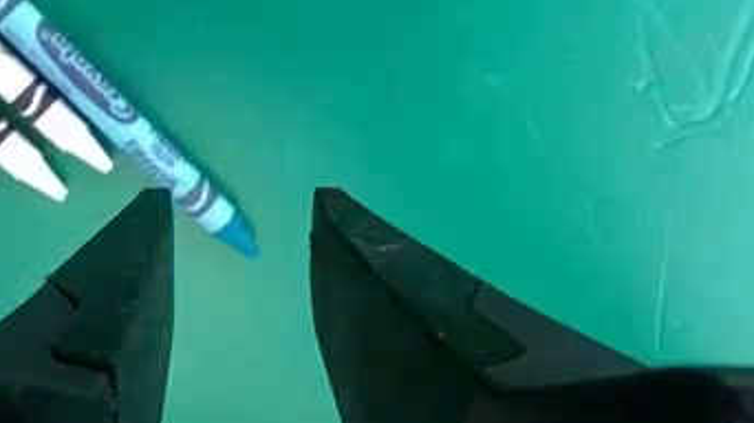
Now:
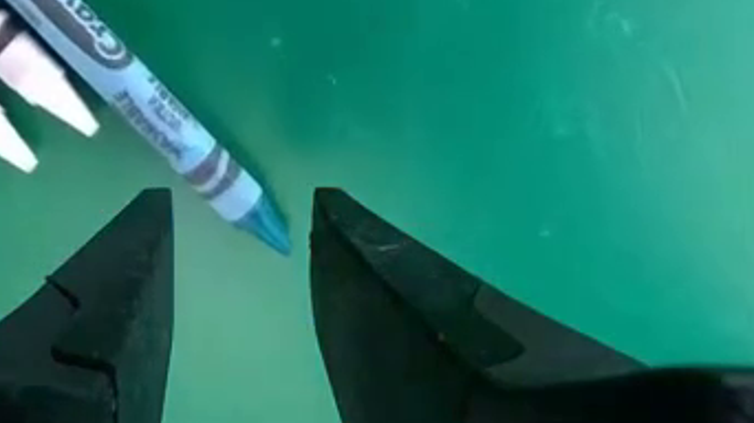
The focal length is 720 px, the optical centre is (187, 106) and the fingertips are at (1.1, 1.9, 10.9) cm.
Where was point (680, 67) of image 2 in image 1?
[532, 111]
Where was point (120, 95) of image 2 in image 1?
[129, 143]
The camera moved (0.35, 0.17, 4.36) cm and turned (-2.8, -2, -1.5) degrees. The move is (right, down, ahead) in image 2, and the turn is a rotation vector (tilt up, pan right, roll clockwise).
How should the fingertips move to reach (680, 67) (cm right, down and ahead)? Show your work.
In image 1: (532, 111)
Lens distortion: small
Without the rotation = (532, 111) rotated by (2.8, 2, 1.5) degrees = (564, 85)
Shift in x = 564 - 680 = -116 px
Pixels from centre = 564 - 187 = 377 px
Depth = (focal length · move right - pixels from centre · move ahead) / shift = (720 · 0.35 - 377 · 4.36) / (-116) = (252 - 1643.72) / (-116) = -1391.72 / (-116) = 12.0 cm
Right of the camera = (x - centre x) · depth / focal length = (680 - 187) · 12.0 / 720 = 8.2 cm
Down from the camera = (y - centre y) · depth / focal length = (67 - 106) · 12.0 / 720 = -0.7 cm
Offset = (right, down, depth) - fingertips = (8.2, -0.7, 12.0) - (1.1, 1.9, 10.9) = (7.1, -2.6, 1.1) cm
Is that point where the fingertips would close? no
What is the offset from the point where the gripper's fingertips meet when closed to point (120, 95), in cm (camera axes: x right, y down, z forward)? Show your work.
In image 1: (129, 143)
Lens distortion: small
Without the rotation = (129, 143) rotated by (2.8, 2, 1.5) degrees = (154, 107)
Shift in x = 154 - 120 = 34 px
Pixels from centre = 154 - 187 = -33 px
Depth = (focal length · move right - pixels from centre · move ahead) / shift = (720 · 0.35 - (-33) · 4.36) / 34 = (252 - (-143.88)) / 34 = 395.88 / 34 = 11.6 cm
Right of the camera = (x - centre x) · depth / focal length = (120 - 187) · 11.6 / 720 = -1.1 cm
Down from the camera = (y - centre y) · depth / focal length = (95 - 106) · 11.6 / 720 = -0.2 cm
Offset = (right, down, depth) - fingertips = (-1.1, -0.2, 11.6) - (1.1, 1.9, 10.9) = (-2.2, -2.1, 0.7) cm
Is that point where the fingertips would close? maybe
